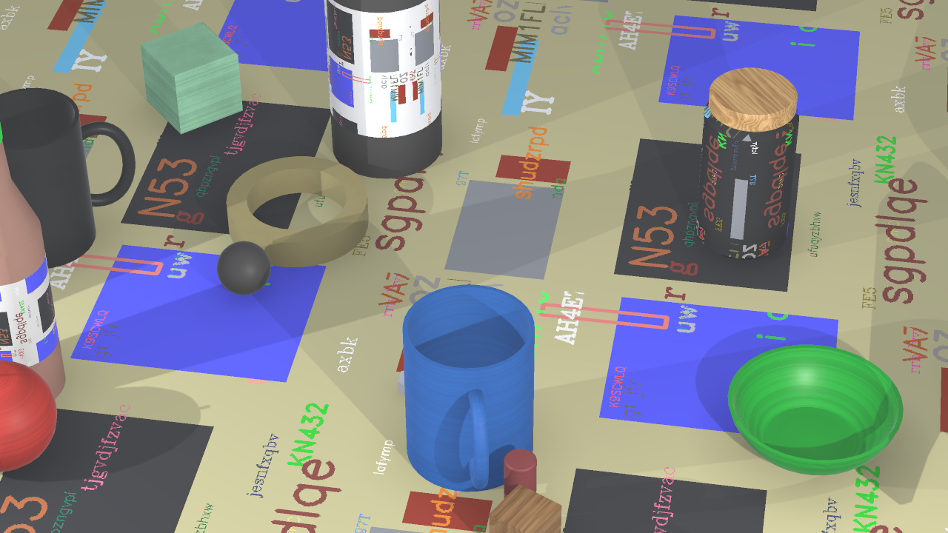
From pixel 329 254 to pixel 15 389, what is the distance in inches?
11.64

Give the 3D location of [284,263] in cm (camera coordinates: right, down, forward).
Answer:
(-14.2, -0.2, 171.8)

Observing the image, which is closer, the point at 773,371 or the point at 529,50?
the point at 773,371

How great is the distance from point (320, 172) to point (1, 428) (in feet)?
1.223

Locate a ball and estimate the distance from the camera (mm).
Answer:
(244, 268), 1669 mm

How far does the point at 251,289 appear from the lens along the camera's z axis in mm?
1678

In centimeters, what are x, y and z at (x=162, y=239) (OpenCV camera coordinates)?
(-23.7, -2.1, 174.7)

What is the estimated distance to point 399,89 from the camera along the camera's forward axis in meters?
1.752

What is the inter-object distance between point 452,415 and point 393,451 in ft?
0.292

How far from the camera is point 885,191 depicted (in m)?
1.787

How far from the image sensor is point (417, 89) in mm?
1760

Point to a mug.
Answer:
(467, 402)

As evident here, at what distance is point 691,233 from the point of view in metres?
1.748

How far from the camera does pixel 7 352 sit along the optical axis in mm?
1563

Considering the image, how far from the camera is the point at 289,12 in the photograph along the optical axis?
1989 millimetres

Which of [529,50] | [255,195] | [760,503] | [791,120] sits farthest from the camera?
[529,50]

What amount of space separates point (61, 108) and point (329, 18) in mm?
212

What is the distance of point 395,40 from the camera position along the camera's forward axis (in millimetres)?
1722

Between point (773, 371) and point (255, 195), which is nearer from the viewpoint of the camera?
point (773, 371)
